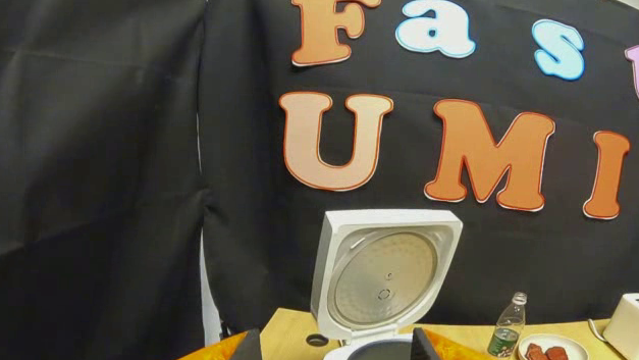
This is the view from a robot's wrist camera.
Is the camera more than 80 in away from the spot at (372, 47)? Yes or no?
No

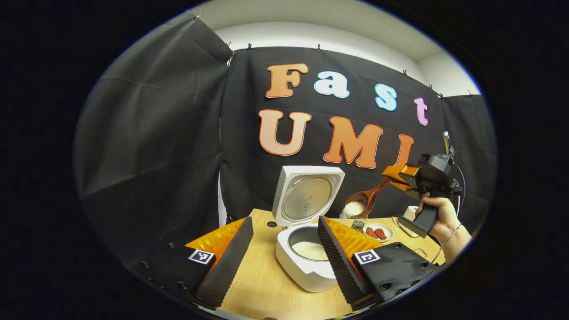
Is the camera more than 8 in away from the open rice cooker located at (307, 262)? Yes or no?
Yes

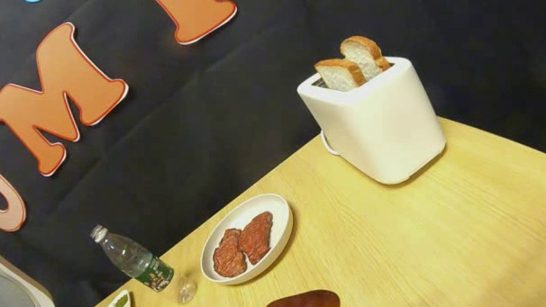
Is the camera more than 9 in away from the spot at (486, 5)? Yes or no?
Yes

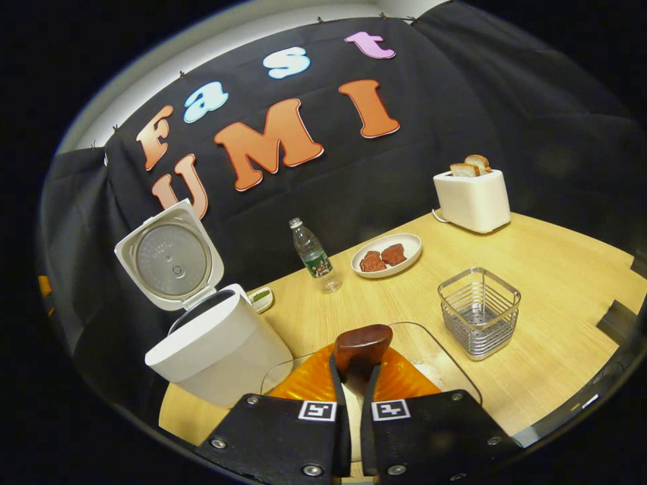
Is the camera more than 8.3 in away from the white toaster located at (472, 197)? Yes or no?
Yes

